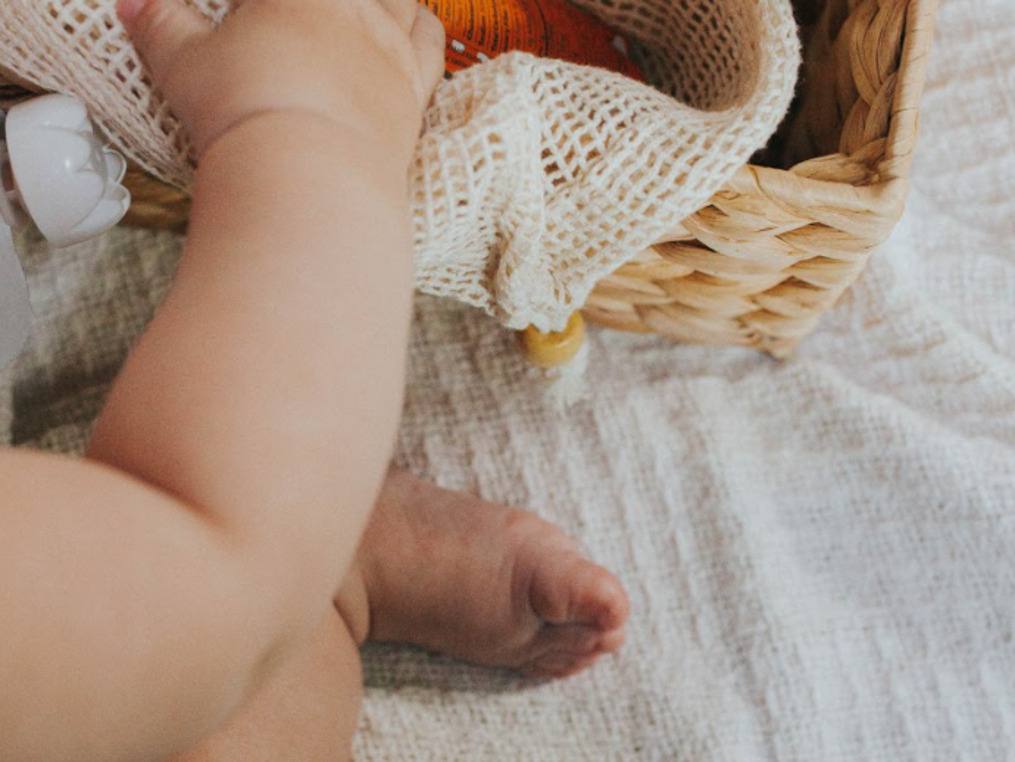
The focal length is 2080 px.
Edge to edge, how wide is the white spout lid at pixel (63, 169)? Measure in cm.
Roughly 3.2 cm.

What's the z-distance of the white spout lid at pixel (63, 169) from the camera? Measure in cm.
The depth is 45.5 cm.

